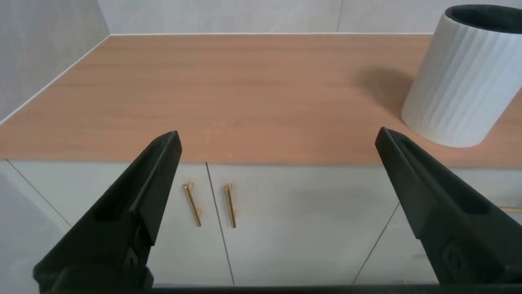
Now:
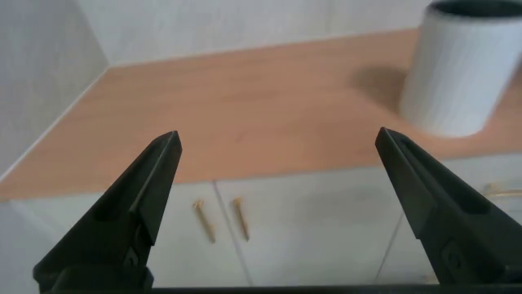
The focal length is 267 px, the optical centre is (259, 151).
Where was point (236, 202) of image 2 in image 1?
[227, 187]
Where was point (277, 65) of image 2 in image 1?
[283, 55]
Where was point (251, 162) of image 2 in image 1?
[247, 149]
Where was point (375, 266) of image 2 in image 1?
[356, 267]
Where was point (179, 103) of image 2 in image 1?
[179, 81]
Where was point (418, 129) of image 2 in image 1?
[419, 135]
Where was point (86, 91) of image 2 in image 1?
[84, 58]
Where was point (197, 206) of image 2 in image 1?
[187, 187]
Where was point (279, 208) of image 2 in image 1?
[269, 199]
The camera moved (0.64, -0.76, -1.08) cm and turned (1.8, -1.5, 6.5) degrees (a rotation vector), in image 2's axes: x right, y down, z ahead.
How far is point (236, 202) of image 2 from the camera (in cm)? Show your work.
In image 1: (227, 187)
Lens distortion: small
Corrected for the turn = (227, 187) rotated by (-1.8, 1.5, -6.5) degrees = (239, 198)
Shift in y = 198 - 202 = -4 px, too small to triangulate
Estimated depth: about 54.5 cm
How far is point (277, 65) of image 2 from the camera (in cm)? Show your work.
In image 1: (283, 55)
Lens distortion: small
Corrected for the turn = (283, 55) rotated by (-1.8, 1.5, -6.5) degrees = (279, 62)
Shift in y = 62 - 65 = -3 px, too small to triangulate
Estimated depth: about 80.7 cm
